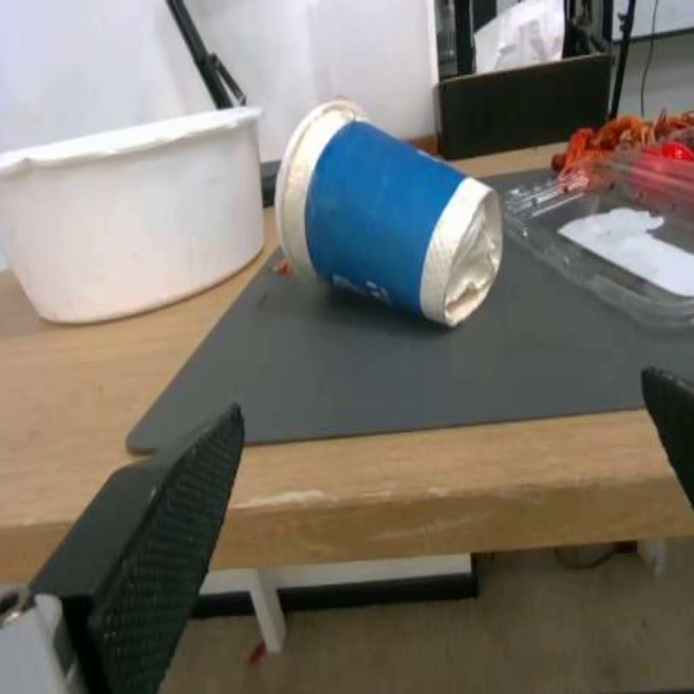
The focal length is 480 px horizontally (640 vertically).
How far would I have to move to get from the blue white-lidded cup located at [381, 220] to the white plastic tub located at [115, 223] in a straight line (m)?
0.192 m
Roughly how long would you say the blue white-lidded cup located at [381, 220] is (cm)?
13.2 cm
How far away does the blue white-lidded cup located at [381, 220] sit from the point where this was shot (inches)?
9.9 in
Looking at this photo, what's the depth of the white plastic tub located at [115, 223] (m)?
0.318 m
